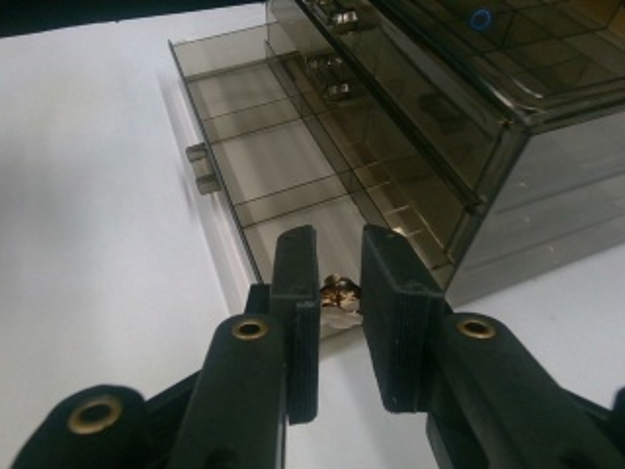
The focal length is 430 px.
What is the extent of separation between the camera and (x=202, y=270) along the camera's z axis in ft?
0.680

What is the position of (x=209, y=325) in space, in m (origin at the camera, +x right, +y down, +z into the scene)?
(-0.046, 0.041, 0.189)

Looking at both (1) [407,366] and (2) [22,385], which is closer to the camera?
(1) [407,366]

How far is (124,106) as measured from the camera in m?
0.287

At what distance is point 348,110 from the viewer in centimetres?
21.3

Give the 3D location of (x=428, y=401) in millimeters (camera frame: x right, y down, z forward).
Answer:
(21, 30, 78)

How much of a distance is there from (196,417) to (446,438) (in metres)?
0.042

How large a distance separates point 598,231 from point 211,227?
184 millimetres

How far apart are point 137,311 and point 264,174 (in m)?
0.104

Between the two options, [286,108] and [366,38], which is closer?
[366,38]

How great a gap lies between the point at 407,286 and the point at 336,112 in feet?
0.549

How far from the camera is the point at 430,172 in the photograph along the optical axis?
0.533 ft

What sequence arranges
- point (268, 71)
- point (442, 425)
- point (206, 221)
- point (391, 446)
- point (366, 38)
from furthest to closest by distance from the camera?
1. point (268, 71)
2. point (206, 221)
3. point (366, 38)
4. point (391, 446)
5. point (442, 425)

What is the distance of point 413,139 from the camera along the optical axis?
0.168 metres

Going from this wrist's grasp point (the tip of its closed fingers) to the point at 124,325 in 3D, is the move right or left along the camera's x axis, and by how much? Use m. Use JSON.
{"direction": "left", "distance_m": 0.089}

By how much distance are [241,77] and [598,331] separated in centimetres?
26.3

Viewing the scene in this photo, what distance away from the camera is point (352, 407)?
16.9cm

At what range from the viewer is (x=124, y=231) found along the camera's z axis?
22.0 centimetres

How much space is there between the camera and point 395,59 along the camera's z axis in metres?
0.165

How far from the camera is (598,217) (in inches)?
7.14

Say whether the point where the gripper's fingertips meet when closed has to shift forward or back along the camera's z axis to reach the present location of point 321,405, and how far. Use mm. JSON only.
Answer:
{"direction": "forward", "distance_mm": 56}

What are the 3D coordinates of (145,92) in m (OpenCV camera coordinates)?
(-0.120, -0.102, 0.298)

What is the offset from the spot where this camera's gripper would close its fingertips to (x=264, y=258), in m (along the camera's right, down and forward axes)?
(-0.028, 0.004, 0.100)

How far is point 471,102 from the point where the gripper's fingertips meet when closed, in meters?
0.069

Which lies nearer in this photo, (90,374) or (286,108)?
(90,374)

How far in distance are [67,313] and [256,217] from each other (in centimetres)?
10.1

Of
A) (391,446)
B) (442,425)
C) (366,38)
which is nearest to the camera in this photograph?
(442,425)
